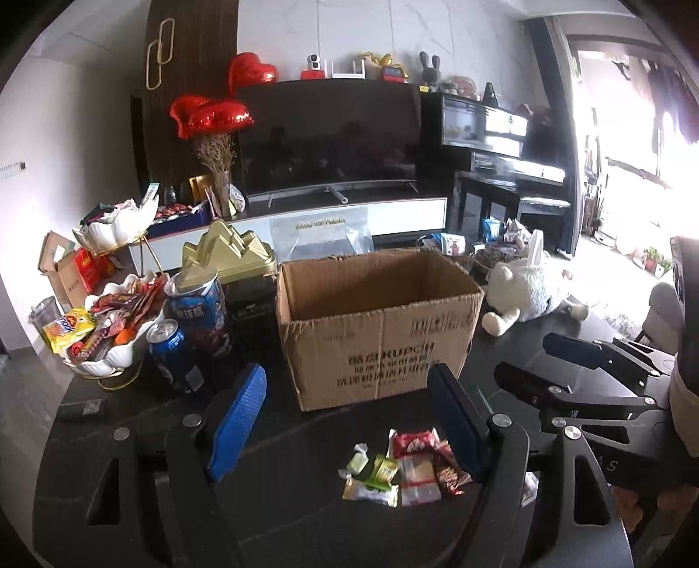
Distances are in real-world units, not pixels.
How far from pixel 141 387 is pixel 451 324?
50.1 centimetres

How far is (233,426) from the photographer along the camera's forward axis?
3.25 inches

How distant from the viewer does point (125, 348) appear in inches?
11.33

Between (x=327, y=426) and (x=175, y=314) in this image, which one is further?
(x=175, y=314)

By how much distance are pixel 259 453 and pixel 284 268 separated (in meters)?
0.25

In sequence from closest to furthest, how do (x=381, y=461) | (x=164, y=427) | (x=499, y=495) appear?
(x=499, y=495) < (x=381, y=461) < (x=164, y=427)

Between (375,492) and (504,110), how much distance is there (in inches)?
91.21

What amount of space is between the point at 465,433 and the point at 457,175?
172.5 centimetres

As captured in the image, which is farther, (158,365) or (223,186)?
(223,186)

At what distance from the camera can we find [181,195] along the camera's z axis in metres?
1.39

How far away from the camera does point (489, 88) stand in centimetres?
131.2

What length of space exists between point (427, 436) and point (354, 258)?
26.0 centimetres

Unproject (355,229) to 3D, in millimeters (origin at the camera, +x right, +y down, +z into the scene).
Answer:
(19, -142, 549)

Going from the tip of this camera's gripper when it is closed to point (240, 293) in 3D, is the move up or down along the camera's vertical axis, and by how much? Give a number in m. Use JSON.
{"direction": "up", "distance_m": 0.040}

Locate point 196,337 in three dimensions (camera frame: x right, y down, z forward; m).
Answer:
(-0.240, 0.065, 0.381)

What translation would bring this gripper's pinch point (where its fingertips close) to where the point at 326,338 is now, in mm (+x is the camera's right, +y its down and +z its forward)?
(-20, 7, 136)

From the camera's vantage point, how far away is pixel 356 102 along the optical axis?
134.5cm

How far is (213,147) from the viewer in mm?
1218

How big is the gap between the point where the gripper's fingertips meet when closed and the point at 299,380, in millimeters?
180

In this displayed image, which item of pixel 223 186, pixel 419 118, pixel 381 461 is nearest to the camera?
pixel 381 461

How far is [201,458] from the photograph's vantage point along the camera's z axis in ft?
0.20

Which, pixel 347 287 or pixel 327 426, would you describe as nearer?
pixel 327 426

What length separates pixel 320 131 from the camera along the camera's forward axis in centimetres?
140.8

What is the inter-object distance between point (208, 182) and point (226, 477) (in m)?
1.58

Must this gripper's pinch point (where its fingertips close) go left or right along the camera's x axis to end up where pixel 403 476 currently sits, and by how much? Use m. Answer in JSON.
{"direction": "right", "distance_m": 0.064}

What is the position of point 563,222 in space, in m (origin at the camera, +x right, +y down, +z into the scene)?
(1.815, -0.621, 1.635)

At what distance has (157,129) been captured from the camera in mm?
1138
